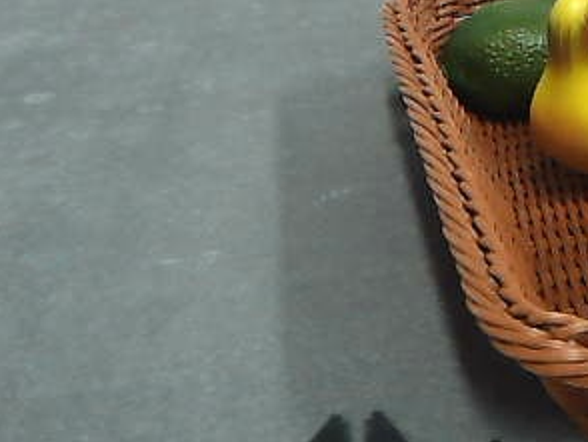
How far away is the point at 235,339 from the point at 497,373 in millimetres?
95

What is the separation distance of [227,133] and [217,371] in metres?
0.182

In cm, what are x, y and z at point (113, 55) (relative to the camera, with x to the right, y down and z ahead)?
(-11.4, -10.5, 58.4)

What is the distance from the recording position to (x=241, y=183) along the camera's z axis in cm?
42.6

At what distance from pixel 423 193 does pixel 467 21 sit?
8.8 cm

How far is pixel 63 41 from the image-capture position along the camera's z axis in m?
0.617

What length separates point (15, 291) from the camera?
14.67 inches

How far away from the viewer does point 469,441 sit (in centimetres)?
27.4

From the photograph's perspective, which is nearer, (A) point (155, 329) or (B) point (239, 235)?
(A) point (155, 329)

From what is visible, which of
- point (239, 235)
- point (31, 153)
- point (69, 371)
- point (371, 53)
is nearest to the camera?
point (69, 371)

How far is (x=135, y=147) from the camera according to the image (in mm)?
469

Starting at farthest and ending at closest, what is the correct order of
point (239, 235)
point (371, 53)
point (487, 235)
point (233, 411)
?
point (371, 53)
point (239, 235)
point (233, 411)
point (487, 235)

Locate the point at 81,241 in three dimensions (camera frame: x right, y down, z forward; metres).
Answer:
(-0.091, 0.009, 0.399)

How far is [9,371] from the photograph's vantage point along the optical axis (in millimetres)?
331

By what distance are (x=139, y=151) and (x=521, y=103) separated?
0.191 m

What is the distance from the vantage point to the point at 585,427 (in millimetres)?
261

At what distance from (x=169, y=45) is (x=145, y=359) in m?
0.308

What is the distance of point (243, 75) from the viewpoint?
1.743 ft

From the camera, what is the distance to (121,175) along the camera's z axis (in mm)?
445

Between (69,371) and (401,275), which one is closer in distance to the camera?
(69,371)

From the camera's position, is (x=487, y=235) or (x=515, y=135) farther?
(x=515, y=135)

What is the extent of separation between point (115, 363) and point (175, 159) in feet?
0.492

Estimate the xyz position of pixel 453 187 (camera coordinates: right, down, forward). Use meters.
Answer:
(0.050, -0.011, 0.280)
